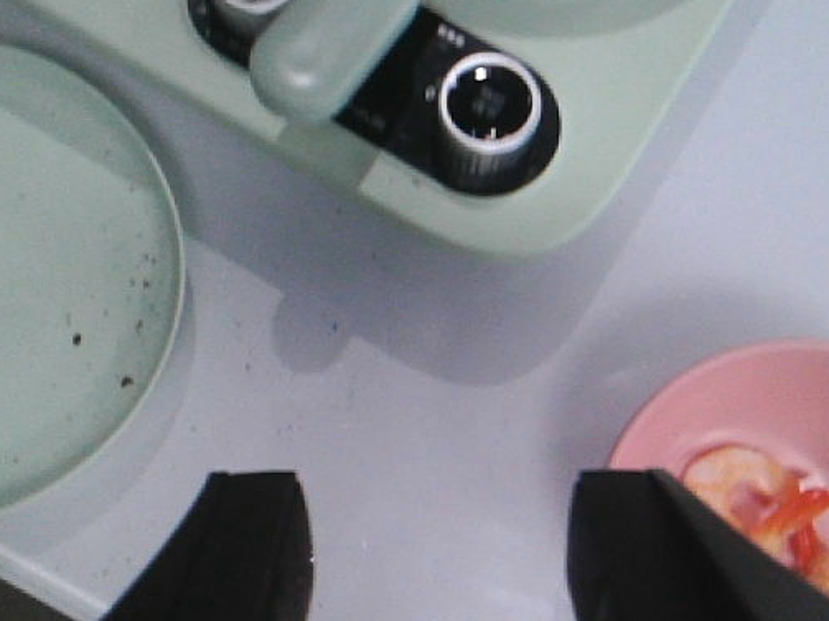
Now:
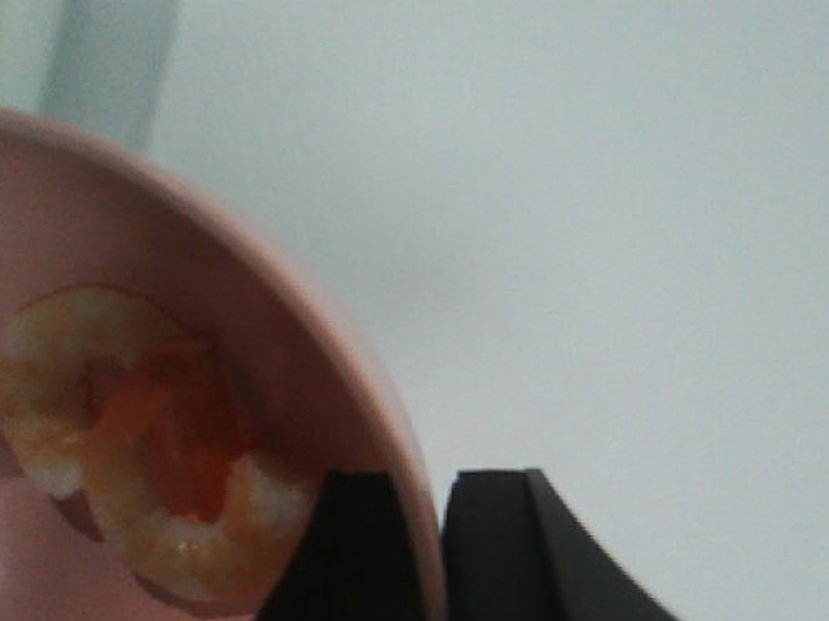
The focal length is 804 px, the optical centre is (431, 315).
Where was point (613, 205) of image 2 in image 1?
out of view
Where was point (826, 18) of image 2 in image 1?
out of view
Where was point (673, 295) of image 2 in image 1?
out of view
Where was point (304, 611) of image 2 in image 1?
on the gripper
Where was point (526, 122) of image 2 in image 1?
out of view
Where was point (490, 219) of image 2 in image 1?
out of view
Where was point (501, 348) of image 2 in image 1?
out of view
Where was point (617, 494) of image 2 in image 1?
out of view
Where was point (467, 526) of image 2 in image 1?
on the gripper
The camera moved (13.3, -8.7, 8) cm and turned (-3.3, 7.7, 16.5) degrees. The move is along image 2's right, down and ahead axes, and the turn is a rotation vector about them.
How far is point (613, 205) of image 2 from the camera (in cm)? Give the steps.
Match in image 1: out of view, so can't triangulate
Estimated depth ≈ 27.8 cm
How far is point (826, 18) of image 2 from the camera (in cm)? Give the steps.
Match in image 1: out of view, so can't triangulate
Estimated depth ≈ 29.4 cm
